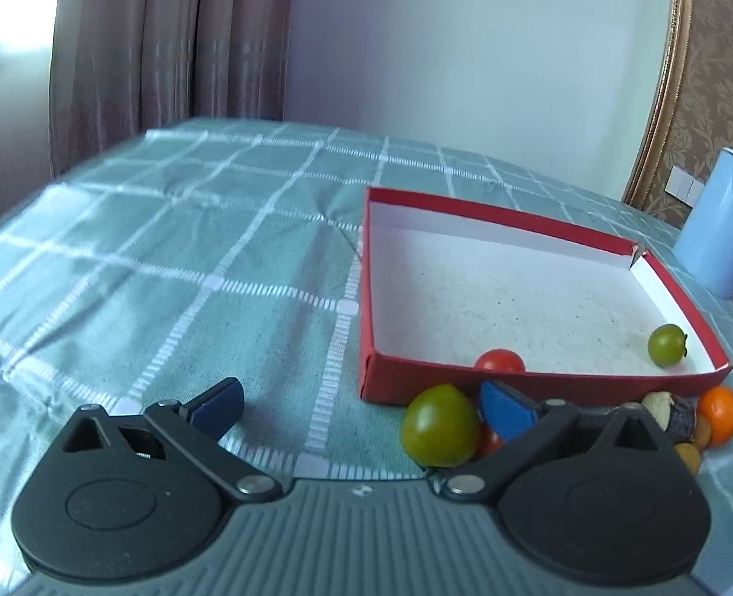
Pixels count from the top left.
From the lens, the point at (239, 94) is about 988 millimeters away.
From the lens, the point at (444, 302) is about 232 millimeters away.
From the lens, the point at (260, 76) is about 1033 millimeters away.
